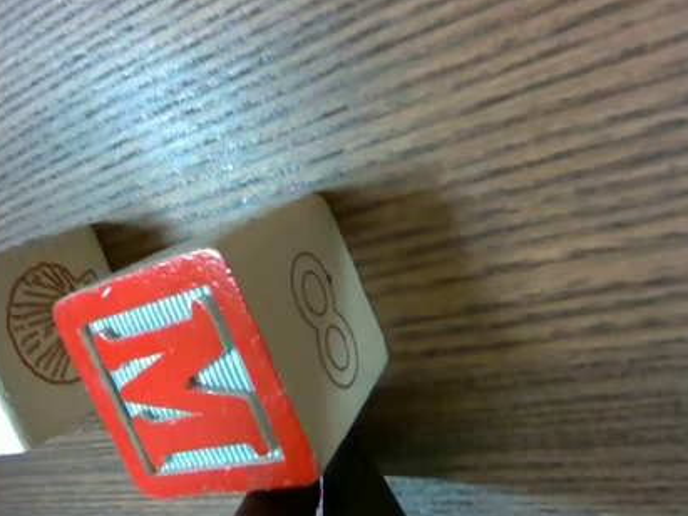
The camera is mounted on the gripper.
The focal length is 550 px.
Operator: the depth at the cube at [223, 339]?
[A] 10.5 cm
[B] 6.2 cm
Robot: [B] 6.2 cm
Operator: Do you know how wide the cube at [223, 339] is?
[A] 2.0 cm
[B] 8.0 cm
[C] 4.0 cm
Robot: [C] 4.0 cm
